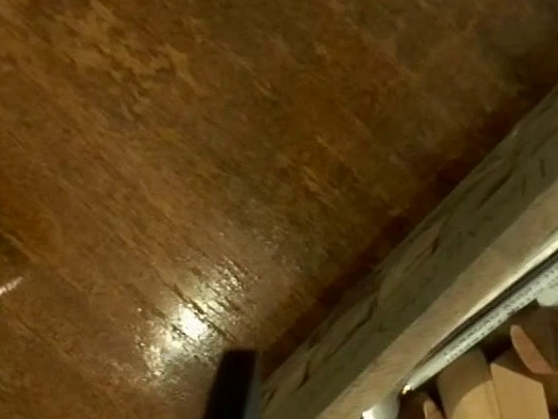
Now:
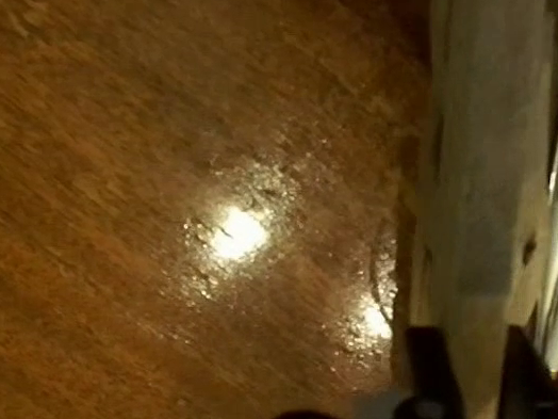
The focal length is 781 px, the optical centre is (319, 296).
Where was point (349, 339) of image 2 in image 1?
hidden
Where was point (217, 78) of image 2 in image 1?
[266, 162]
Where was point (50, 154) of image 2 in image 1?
[134, 206]
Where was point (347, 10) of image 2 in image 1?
[363, 125]
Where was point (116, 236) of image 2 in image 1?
[173, 272]
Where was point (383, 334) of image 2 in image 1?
hidden
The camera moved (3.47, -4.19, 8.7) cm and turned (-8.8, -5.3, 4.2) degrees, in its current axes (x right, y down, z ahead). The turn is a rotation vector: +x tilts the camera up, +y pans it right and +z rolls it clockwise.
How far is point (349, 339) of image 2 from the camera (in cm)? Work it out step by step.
In image 1: hidden, so can't triangulate
Depth ≈ 28.4 cm
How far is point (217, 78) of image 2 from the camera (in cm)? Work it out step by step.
In image 1: (266, 162)
Lens distortion: small
Corrected for the turn = (266, 162) rotated by (8.8, 5.3, -4.2) degrees = (323, 36)
Disparity in x = 323 - 217 = 106 px
Pixels from centre = 323 - 319 = 4 px
Depth = (focal length * move right - pixels from centre * move ahead) / disparity = (781 * 3.47 - 4 * 8.7) / 106 = (2710.07 - 34.8) / 106 = 2675.27 / 106 = 25.2 cm
